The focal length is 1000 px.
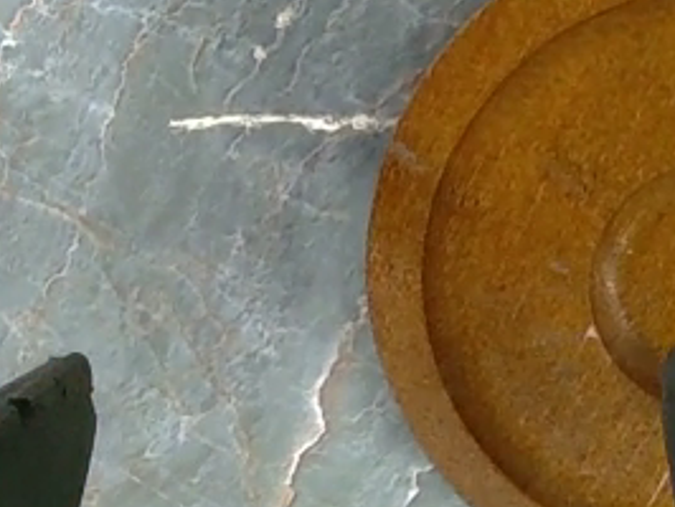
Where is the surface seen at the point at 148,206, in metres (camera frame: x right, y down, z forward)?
(-0.033, -0.008, 0.177)

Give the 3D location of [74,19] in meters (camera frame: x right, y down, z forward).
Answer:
(-0.044, -0.040, 0.170)

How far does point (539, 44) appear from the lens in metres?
0.137

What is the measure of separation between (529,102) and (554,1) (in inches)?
0.60

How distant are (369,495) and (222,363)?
36 mm

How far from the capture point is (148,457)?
0.194 meters

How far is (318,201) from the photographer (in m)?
0.167

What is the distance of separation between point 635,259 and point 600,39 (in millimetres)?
33

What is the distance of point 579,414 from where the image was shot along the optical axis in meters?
0.155

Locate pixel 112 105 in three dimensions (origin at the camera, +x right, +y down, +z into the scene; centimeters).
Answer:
(-3.8, -2.6, 17.3)

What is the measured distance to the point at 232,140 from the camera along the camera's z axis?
168 millimetres

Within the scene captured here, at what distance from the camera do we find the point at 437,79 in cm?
14.3

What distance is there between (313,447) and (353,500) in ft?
0.041

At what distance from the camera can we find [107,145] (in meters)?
0.176

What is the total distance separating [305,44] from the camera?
0.522 feet

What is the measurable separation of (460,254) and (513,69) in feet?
0.098

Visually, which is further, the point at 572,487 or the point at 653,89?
the point at 572,487

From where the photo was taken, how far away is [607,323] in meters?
0.150

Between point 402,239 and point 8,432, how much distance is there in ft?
0.208

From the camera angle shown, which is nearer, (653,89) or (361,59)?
(653,89)
